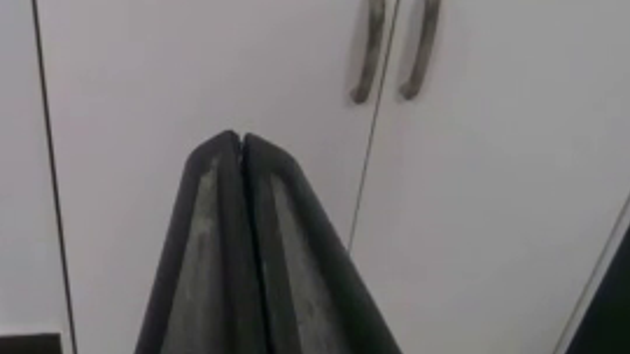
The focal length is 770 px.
Of pixel (x=239, y=61) and pixel (x=526, y=280), which one is farther from the camera?
Pixel (x=526, y=280), I'd say.

What's the distance from my viewpoint to pixel (x=458, y=82)? In cm, please. Round it.
The depth is 55 centimeters.

how far apart pixel (x=239, y=61) and pixel (x=383, y=80)
In cm, please. Round it.
Around 10 centimeters.

How far away from the viewer does pixel (x=52, y=341) sit? In cm, please. Round it.
94 centimeters or so.

I'd like to know which is nearer the camera: pixel (x=353, y=133) or pixel (x=586, y=203).
It's pixel (x=353, y=133).

Tell me the distance from the camera to pixel (x=383, y=80). In cm, please. Round it.
54 centimeters, roughly.

